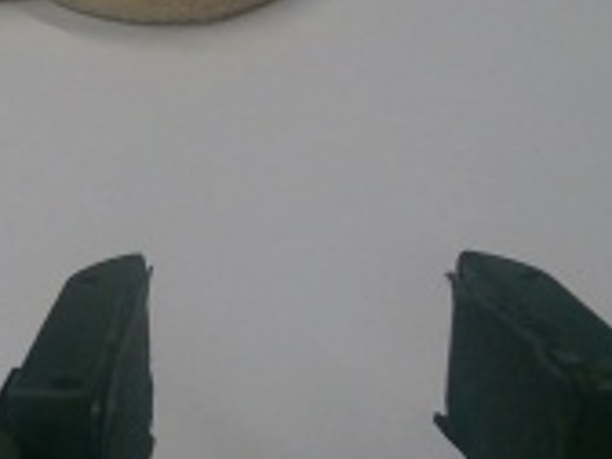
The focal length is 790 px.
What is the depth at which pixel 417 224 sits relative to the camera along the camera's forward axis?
0.246 metres

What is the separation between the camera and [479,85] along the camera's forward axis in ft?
0.969

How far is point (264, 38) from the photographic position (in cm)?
31.5

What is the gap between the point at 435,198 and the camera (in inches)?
10.03

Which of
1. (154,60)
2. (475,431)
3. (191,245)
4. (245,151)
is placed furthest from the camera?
(154,60)

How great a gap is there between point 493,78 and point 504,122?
0.083 feet

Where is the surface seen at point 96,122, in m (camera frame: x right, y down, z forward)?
(-0.075, -0.038, 0.277)

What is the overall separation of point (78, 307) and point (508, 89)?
9.34 inches

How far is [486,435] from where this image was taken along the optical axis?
8.9cm

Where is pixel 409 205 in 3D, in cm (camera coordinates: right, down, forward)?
(3.2, -0.7, 25.2)

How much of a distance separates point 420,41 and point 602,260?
120mm

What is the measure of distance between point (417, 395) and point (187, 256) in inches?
3.08

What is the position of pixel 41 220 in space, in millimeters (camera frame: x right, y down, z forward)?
(-83, -3, 244)

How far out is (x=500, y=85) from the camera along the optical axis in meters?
0.296

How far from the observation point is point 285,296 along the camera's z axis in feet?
0.738

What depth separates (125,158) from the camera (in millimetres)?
264

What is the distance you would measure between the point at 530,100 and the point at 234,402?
16.0 cm

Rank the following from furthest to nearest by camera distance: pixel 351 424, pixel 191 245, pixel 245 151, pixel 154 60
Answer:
1. pixel 154 60
2. pixel 245 151
3. pixel 191 245
4. pixel 351 424

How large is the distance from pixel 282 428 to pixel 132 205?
92 mm

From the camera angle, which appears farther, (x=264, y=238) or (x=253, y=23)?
(x=253, y=23)

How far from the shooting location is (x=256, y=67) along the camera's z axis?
30.2cm

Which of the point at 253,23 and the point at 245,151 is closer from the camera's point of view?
the point at 245,151

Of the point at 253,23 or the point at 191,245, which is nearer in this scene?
the point at 191,245
